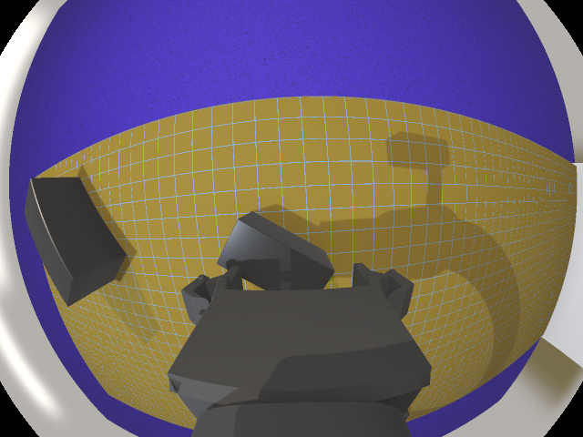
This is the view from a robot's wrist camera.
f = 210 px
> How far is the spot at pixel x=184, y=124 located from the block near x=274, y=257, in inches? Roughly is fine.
about 7 inches
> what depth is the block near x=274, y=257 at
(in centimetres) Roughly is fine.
about 15 centimetres
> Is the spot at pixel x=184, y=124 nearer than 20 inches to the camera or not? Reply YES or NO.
YES
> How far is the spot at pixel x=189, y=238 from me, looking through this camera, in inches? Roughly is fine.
about 8 inches
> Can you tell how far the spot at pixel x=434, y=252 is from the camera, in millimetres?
about 212 millimetres
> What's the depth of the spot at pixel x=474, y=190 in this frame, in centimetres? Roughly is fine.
about 20 centimetres
